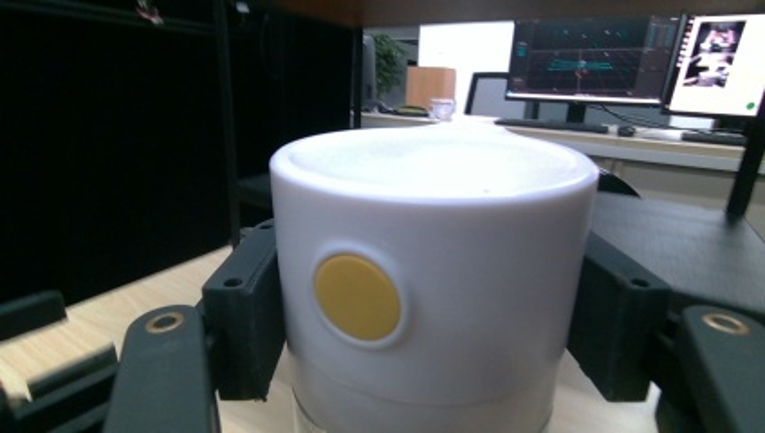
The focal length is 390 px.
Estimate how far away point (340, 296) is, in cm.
6.2
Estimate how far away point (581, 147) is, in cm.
139.1
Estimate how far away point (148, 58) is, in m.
1.201
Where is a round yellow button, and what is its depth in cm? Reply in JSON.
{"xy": [358, 293], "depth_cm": 6.0}
